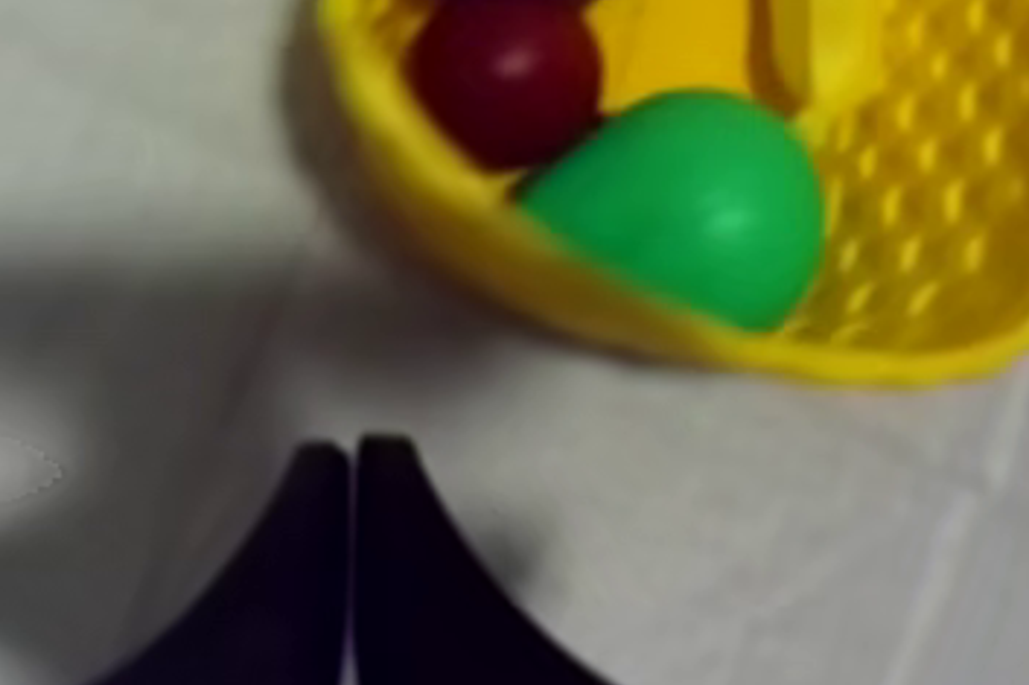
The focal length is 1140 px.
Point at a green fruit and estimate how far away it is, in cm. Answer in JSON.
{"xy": [680, 199], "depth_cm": 23.2}
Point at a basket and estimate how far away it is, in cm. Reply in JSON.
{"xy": [960, 147], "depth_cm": 26.7}
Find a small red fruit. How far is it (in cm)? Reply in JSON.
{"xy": [502, 62], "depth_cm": 24.2}
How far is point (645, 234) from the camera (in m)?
0.232
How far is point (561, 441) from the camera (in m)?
0.289
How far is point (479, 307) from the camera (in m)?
0.290
